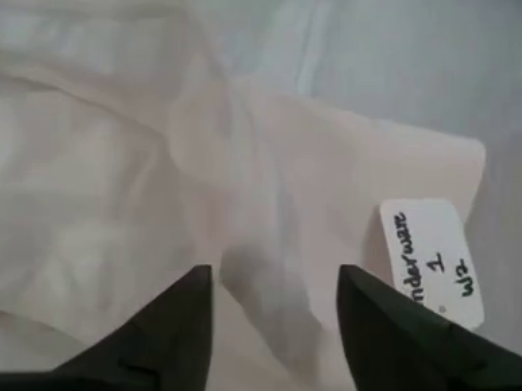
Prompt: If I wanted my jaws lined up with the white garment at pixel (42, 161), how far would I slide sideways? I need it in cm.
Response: Roughly 7.5 centimetres to the left.

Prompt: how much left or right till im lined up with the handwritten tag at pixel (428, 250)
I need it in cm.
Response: Best guess: 6.4 centimetres to the right.

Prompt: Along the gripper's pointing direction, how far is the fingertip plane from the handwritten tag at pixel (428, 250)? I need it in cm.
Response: The handwritten tag at pixel (428, 250): 5.5 centimetres.

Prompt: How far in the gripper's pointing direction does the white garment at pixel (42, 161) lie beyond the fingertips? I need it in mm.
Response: 49 millimetres in the pointing direction.

